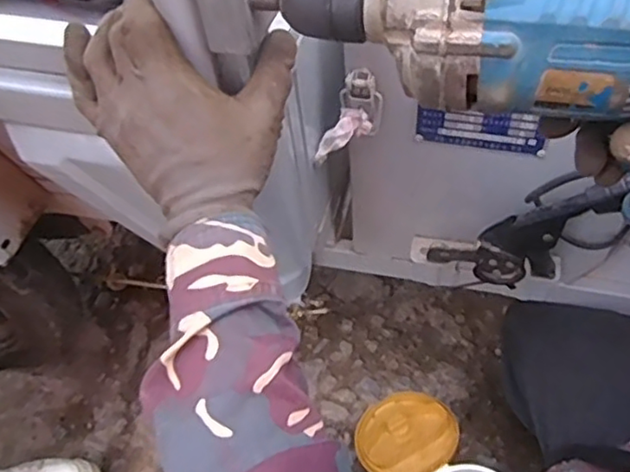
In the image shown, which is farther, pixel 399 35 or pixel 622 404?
pixel 622 404

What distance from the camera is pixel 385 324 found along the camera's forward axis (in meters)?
0.986

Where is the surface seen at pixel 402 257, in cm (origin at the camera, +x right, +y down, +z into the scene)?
(10.6, 2.6, 74.7)

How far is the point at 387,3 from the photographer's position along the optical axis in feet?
1.060

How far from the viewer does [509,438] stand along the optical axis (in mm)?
861

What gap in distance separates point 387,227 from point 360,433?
262 mm

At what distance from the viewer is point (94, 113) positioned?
416 millimetres

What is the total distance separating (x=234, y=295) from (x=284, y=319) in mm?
40

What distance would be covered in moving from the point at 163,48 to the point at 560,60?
0.732 feet

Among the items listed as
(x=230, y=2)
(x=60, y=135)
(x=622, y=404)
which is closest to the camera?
(x=230, y=2)

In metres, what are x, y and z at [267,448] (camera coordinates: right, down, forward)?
(-0.024, 0.112, 0.332)

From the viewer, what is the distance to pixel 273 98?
403 millimetres

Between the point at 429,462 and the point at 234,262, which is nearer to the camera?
the point at 234,262

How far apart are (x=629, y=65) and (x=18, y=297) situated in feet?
2.319

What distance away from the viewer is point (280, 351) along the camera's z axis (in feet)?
1.202

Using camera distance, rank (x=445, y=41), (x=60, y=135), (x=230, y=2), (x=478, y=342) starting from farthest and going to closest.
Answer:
(x=478, y=342) > (x=60, y=135) > (x=230, y=2) > (x=445, y=41)

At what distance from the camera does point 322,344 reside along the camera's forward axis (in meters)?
0.973

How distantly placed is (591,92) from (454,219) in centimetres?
38.9

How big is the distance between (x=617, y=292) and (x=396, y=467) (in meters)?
0.328

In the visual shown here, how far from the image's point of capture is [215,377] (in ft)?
1.150

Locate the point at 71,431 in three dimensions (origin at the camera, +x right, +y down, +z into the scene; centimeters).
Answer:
(-34.3, 27.8, 92.0)

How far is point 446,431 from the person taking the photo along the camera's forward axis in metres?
0.745

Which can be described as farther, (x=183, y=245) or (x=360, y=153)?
(x=360, y=153)
